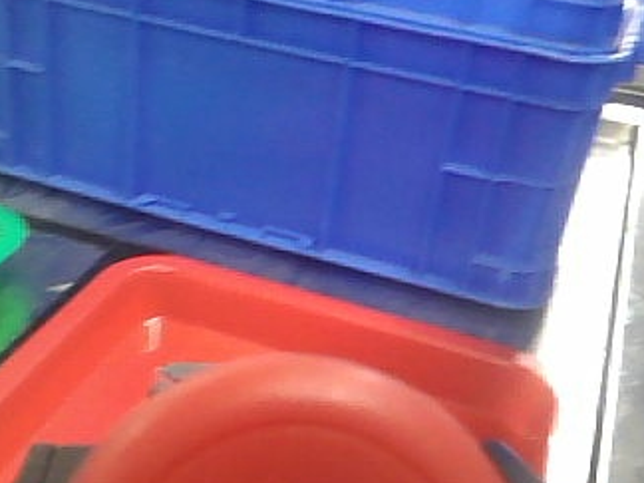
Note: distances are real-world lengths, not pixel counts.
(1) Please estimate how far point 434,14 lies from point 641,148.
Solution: 33.7 cm
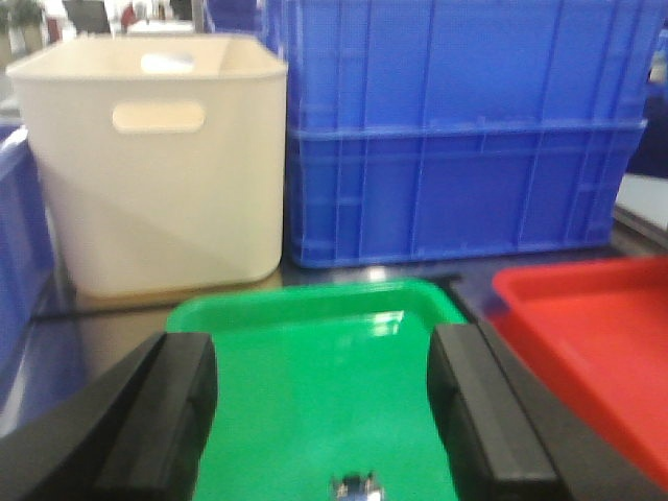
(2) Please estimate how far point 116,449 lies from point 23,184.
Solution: 47.4 cm
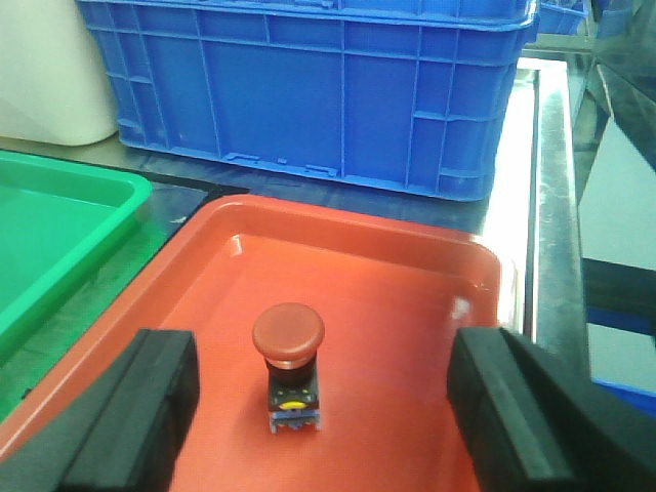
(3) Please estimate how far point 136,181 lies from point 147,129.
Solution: 11.1 cm
